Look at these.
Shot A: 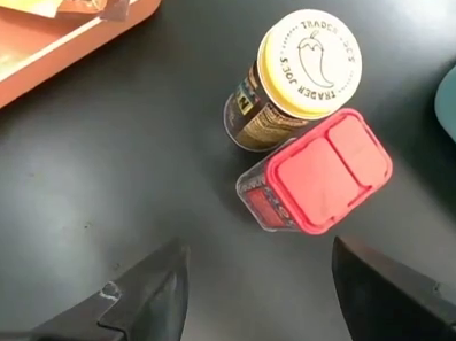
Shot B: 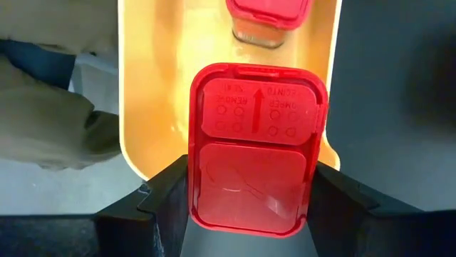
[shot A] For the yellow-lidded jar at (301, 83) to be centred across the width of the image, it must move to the left.
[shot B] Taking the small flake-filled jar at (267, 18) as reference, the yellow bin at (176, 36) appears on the left side in the photo.
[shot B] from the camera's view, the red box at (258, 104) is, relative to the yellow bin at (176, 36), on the right.
